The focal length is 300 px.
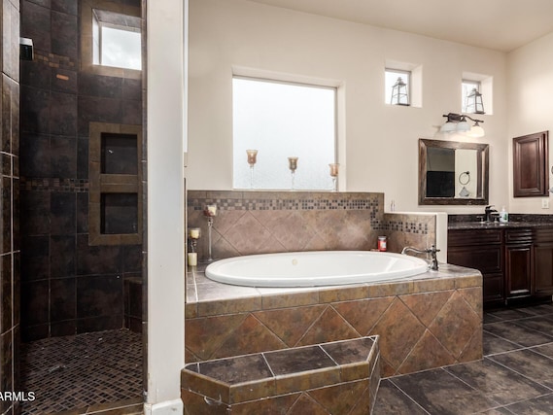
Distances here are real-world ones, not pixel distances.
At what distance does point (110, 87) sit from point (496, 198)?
177 inches

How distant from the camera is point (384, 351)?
6.11ft

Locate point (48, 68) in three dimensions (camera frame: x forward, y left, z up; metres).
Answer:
(2.30, 1.72, 1.05)

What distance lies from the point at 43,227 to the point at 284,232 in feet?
6.40

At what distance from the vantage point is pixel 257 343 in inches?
63.8

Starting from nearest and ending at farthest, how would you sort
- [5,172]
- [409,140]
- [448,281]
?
[5,172] < [448,281] < [409,140]

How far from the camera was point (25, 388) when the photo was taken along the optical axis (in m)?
1.68

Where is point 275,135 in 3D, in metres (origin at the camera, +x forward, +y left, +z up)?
(3.20, 0.01, 0.75)

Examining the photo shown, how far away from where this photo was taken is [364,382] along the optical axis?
4.91 ft

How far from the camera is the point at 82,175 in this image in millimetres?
2415

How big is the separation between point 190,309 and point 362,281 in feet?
3.37

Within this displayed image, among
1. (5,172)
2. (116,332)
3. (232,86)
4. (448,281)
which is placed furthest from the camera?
(232,86)

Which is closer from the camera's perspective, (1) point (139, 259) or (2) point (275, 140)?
(1) point (139, 259)

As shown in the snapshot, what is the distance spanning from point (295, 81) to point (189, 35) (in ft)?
3.67

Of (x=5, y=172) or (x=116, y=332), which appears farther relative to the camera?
(x=116, y=332)

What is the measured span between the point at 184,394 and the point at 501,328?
8.93ft

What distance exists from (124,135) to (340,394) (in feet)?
7.87

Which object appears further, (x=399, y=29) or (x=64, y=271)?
(x=399, y=29)

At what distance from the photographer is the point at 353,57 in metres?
3.28

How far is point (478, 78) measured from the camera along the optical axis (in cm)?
392

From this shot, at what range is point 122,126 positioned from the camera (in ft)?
8.17

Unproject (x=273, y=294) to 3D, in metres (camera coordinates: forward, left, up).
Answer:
(1.67, 0.02, -0.48)

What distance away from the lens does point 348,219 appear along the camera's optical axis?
315cm
